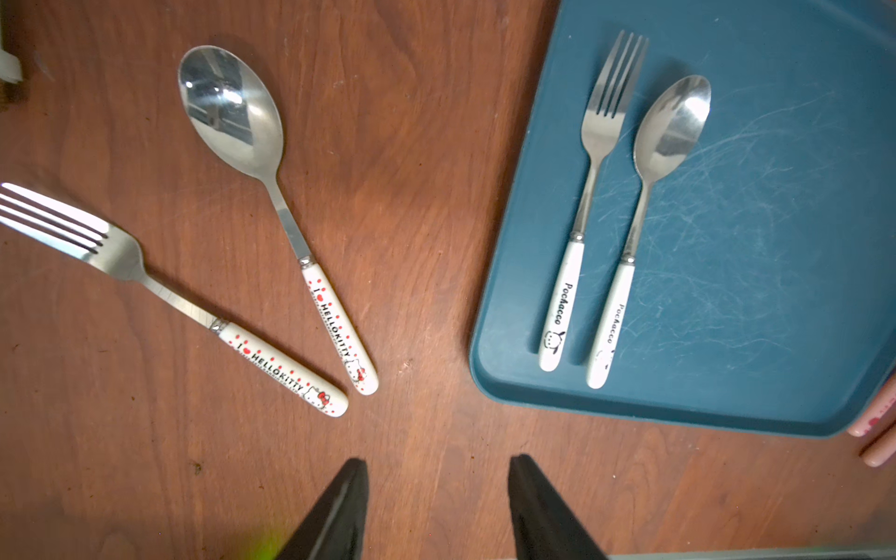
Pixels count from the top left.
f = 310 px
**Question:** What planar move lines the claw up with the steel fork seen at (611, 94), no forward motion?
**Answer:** Right 9.2 cm, up 9.7 cm.

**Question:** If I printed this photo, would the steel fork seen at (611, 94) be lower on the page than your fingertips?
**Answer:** No.

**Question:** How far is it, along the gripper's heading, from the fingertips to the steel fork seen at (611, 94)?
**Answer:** 13.3 cm.

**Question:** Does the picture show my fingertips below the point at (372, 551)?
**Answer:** No.

